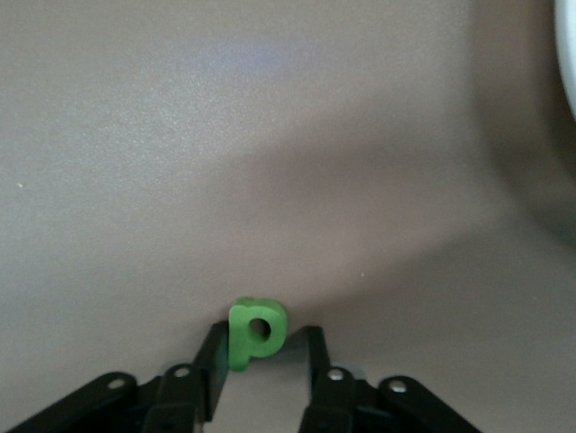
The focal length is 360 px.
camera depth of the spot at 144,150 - 14.3 centimeters.
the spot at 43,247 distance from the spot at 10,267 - 1.9 centimeters.
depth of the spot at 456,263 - 14.5 centimeters.
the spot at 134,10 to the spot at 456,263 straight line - 16.1 centimeters.
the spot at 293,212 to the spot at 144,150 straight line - 6.5 centimeters.
